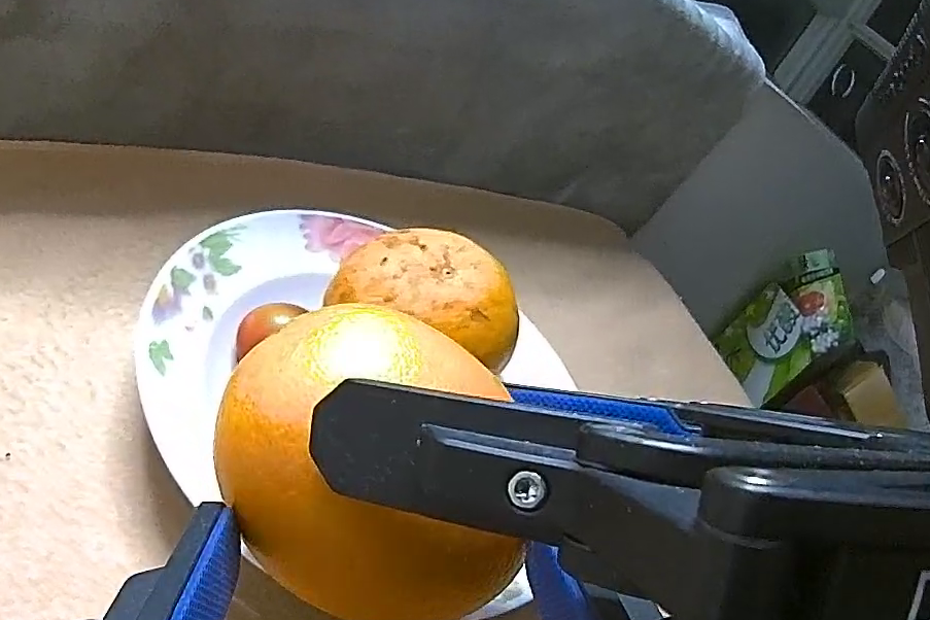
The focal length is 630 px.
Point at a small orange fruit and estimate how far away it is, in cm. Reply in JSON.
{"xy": [438, 276], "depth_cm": 22.5}
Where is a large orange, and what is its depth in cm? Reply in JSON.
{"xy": [370, 564], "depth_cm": 11.3}
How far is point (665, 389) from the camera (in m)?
0.36
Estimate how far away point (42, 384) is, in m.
0.19
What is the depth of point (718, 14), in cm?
37.8
